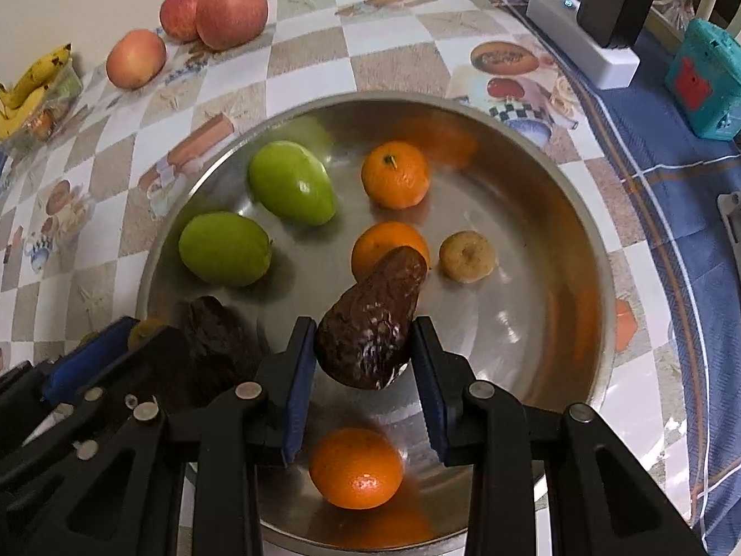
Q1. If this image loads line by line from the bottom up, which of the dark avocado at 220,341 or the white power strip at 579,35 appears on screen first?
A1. the dark avocado

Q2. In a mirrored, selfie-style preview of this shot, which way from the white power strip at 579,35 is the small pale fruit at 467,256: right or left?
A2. right

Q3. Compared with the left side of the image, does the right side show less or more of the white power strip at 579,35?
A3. more

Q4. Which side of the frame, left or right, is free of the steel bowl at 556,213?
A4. left

